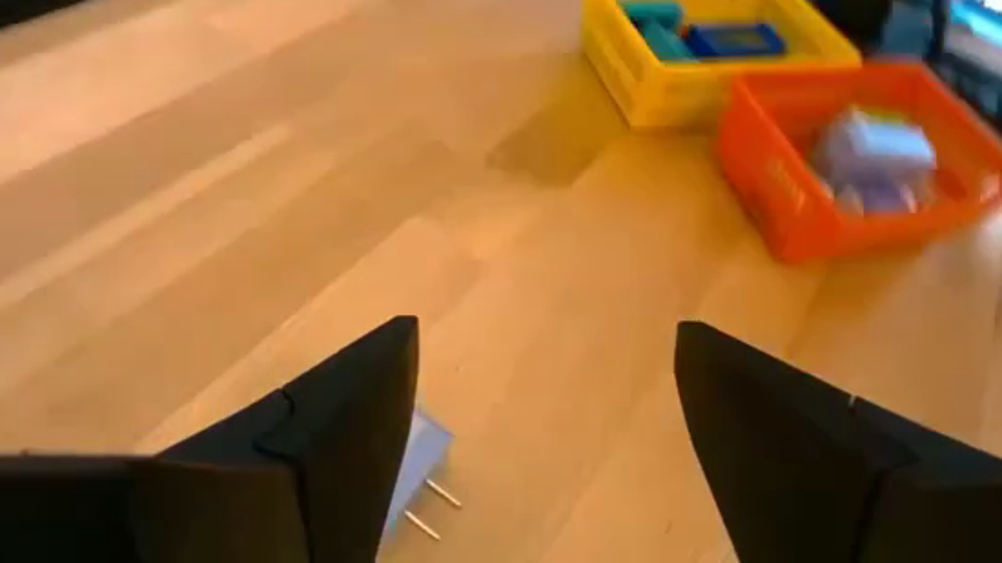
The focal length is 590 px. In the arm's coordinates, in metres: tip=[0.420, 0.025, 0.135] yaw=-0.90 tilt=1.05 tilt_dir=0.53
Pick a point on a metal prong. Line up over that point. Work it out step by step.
Metal prong: pixel (458, 507)
Spot straight below the gripper: (432, 526)
Gap right in the picture ~ 0.009 m
Gap up in the picture ~ 0.007 m
Picture right, in the arm's axes = (cos(yaw), sin(yaw)) = (cos(-0.90), sin(-0.90)) = (0.622, -0.783)
Picture up, in the arm's axes = (-sin(yaw), cos(yaw)) = (0.783, 0.622)
Move = gap right * picture right + gap up * picture up = 0.009 * (0.622, -0.783) + 0.007 * (0.783, 0.622) = (0.011, -0.003) m
Target = tip + move = (0.420, 0.025) + (0.011, -0.003) = (0.431, 0.022) m
Distance to move = sqrt(0.011**2 + (-0.003)**2) = 0.011 m
Lined up before moving (within 0.02 m)? 0.011 < 0.02, so yes
